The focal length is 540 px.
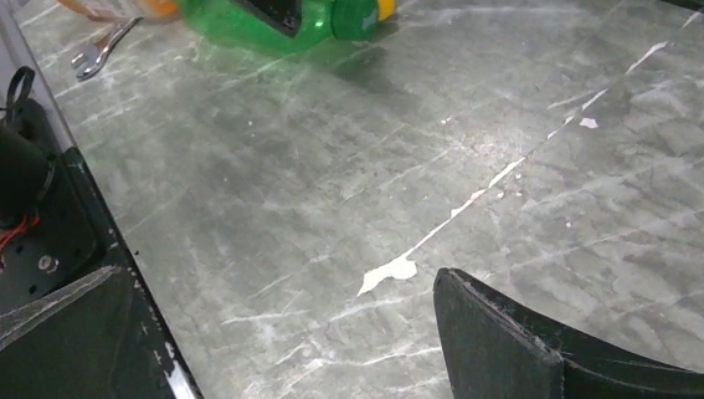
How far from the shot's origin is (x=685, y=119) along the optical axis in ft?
0.933

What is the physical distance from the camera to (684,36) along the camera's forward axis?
1.004 feet

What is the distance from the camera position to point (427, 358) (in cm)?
26.4

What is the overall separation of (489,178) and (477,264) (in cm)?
5.0

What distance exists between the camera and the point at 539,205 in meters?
0.285

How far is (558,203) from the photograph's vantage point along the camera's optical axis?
11.12 inches

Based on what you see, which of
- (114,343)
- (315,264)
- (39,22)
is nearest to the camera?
(114,343)

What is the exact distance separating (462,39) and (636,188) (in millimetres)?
140

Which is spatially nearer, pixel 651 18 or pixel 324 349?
pixel 324 349

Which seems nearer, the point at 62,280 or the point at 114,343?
the point at 114,343

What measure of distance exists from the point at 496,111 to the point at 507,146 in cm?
2.4

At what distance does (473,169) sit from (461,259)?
0.175 ft

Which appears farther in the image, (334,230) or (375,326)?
(334,230)

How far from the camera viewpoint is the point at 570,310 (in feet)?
0.843

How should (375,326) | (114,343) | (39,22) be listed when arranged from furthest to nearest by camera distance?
1. (39,22)
2. (375,326)
3. (114,343)

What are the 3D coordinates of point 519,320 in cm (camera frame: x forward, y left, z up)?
(10.5, -3.1, -2.3)

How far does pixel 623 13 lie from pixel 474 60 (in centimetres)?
8.5

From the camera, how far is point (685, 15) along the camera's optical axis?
312 millimetres

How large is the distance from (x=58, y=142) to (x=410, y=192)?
0.300 m

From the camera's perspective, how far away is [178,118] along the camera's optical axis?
0.395 metres

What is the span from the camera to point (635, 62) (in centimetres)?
30.8

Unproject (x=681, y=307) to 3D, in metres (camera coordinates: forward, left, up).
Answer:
(0.245, -0.142, -0.047)

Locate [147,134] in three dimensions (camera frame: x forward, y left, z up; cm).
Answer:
(39.7, 15.6, 4.9)
